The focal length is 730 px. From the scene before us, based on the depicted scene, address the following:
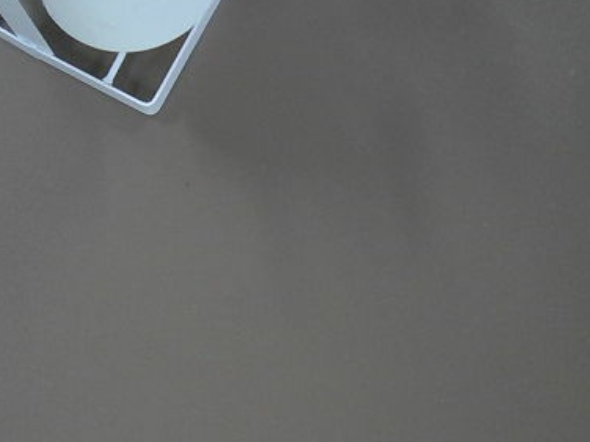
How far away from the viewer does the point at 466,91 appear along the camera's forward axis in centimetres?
38.0

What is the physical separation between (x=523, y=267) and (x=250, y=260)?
134 mm

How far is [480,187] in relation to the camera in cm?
37.2

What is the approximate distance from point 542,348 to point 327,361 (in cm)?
10.4

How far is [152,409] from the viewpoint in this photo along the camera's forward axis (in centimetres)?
34.1

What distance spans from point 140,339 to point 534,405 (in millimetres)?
192

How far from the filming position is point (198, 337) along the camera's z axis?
0.349 meters

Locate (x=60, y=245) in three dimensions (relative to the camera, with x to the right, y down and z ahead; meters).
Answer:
(-0.115, 0.012, 0.352)

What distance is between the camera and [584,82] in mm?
385

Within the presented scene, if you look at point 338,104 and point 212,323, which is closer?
point 212,323

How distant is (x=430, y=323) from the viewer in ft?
1.174

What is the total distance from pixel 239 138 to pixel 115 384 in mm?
136

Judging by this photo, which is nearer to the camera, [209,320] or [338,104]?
[209,320]

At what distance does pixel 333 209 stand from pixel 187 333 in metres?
0.094

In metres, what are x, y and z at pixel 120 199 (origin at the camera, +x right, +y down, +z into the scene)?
(-0.087, -0.011, 0.358)

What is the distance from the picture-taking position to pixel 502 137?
1.237 feet

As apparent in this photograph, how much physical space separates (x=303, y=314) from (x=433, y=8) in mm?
171

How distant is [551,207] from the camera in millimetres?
372

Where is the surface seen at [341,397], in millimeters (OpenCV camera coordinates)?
(22, 85, 349)

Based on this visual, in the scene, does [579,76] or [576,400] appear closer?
[576,400]

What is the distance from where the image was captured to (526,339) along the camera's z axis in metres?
0.360
